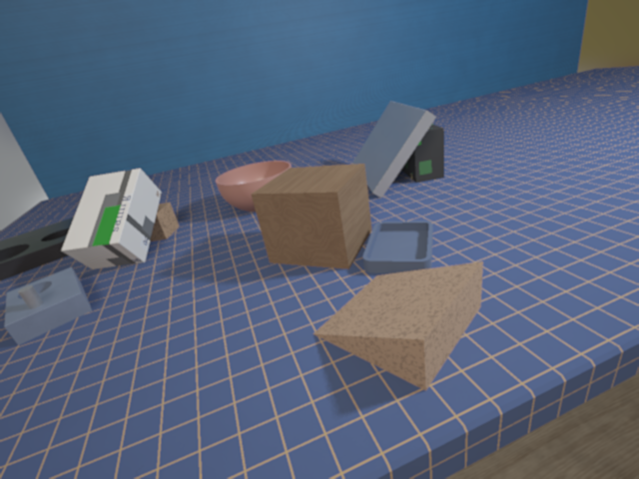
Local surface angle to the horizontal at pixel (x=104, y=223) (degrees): 32
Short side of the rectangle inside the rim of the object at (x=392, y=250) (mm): 45
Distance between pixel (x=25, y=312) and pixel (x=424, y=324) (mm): 296
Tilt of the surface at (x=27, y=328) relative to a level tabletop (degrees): 90
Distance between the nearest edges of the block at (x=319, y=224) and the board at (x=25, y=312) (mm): 152
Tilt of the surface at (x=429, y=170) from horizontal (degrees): 90
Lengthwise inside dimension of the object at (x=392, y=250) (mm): 64
